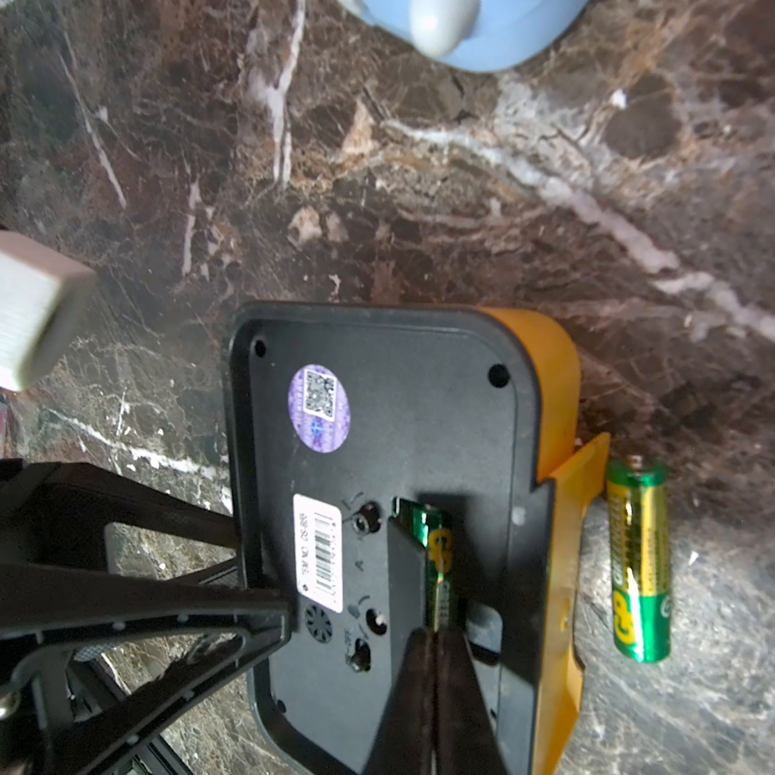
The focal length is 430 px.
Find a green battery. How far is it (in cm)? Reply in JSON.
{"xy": [635, 480], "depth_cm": 10.5}
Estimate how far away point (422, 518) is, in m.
0.103
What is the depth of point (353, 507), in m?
0.121
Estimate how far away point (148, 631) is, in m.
0.117
